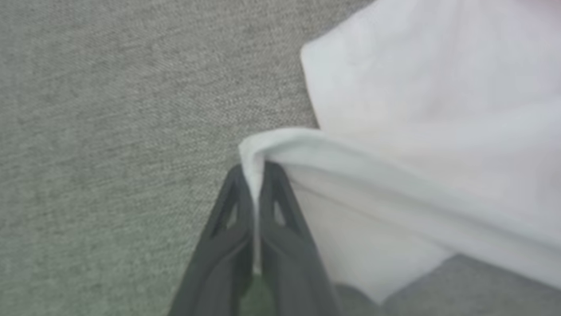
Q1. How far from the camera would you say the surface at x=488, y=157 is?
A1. Close to 0.10 m.

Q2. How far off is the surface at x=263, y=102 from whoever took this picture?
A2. Maybe 0.11 m.

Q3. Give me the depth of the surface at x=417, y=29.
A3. It's about 0.11 m away.

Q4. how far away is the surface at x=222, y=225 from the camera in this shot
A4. Its depth is about 0.08 m.

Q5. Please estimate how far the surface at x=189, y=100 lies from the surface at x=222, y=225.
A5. It's about 0.05 m.

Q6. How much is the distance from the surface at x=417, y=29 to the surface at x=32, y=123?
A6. Approximately 0.12 m.

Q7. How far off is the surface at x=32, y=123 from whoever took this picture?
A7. Roughly 0.12 m.

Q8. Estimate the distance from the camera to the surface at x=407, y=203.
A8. It's roughly 0.10 m from the lens.

